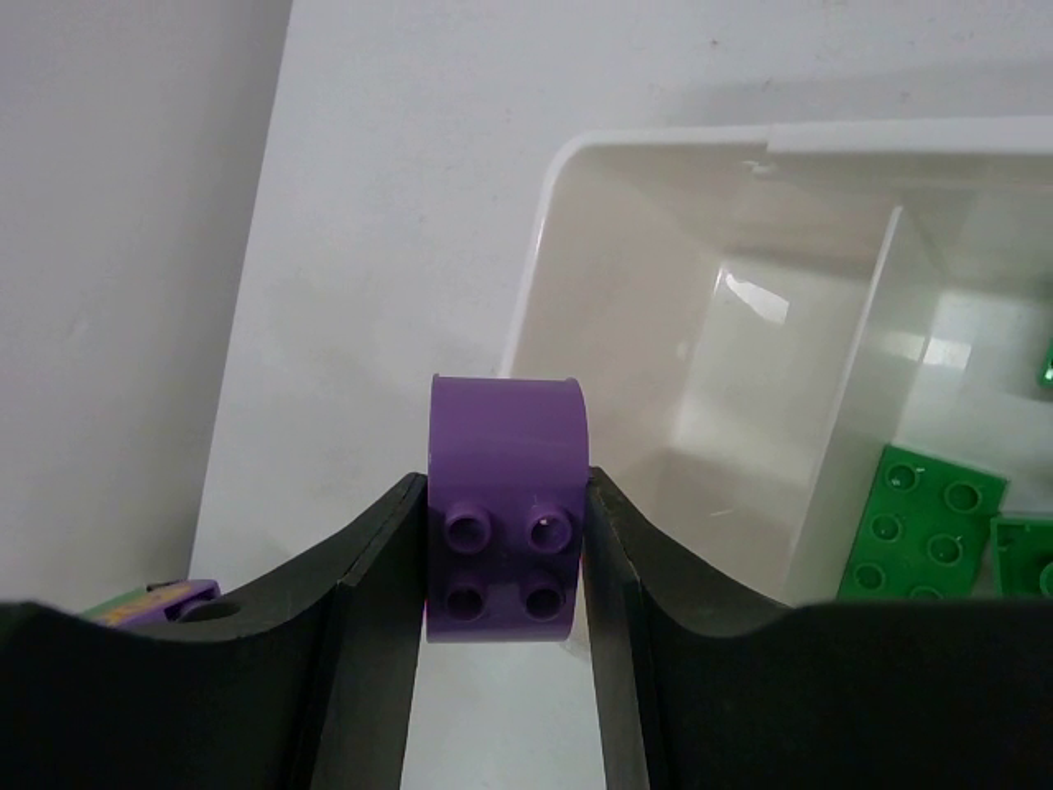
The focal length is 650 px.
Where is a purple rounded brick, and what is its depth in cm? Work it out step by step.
Location: (502, 432)
Opposite edges: (507, 379), (507, 641)
Size in pixels = 641 − 379 = 262 px
Physical size ≈ 5.5 cm
Distance = focal length × physical size / size in pixels = 650 × 5.5 / 262 = 13.6 cm
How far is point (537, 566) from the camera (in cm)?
13.2
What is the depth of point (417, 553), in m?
0.122
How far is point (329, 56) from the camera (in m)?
0.484
